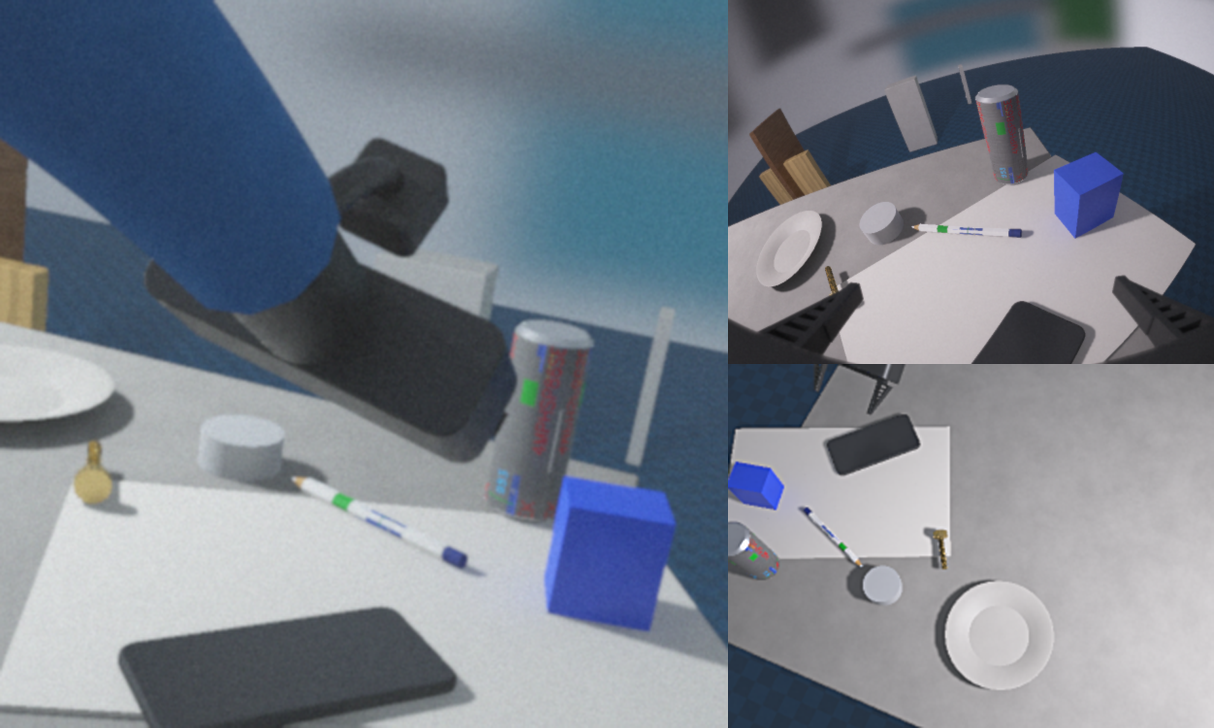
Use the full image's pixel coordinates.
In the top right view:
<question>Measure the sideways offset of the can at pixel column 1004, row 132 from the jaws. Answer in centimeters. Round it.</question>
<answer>Right: 2 cm.</answer>
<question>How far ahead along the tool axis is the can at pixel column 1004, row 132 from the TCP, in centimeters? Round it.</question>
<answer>23 cm.</answer>
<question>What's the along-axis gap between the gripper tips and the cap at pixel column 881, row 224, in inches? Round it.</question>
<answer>9 in.</answer>
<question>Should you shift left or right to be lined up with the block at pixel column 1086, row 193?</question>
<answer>Right.</answer>
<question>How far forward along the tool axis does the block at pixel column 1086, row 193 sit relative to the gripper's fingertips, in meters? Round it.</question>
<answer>0.15 m.</answer>
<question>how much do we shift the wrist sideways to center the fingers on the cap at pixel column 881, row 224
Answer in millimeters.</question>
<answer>Left: 140 mm.</answer>
